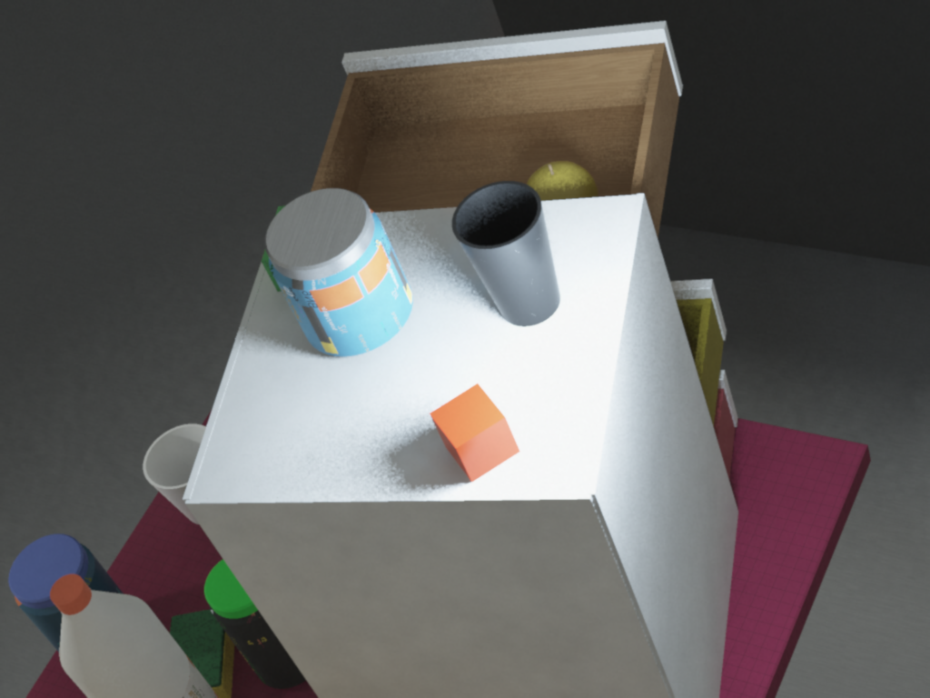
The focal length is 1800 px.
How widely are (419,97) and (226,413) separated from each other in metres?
0.407

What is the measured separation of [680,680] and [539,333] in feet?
1.073

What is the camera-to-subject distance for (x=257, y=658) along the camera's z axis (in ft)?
5.550

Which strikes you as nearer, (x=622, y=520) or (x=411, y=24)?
(x=622, y=520)

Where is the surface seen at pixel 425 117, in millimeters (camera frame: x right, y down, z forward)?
(-36, -213, 1658)

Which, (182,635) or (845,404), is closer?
(182,635)

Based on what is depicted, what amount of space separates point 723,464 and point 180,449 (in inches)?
23.28

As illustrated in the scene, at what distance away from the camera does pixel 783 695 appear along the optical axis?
2.513 m

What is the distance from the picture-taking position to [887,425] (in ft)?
9.036

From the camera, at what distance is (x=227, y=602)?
5.386 ft

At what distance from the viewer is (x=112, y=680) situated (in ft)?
4.954

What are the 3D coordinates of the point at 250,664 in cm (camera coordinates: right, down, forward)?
(-20.6, 30.2, 171.9)

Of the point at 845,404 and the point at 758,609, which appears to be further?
the point at 845,404

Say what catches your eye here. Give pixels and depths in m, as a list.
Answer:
- block (475, 432): 1.243 m
- cup (515, 262): 1.285 m

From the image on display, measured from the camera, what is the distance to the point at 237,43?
12.681ft

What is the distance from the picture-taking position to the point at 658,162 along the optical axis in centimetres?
150.5

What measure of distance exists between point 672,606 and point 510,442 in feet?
0.867

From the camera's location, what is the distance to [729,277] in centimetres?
303.8
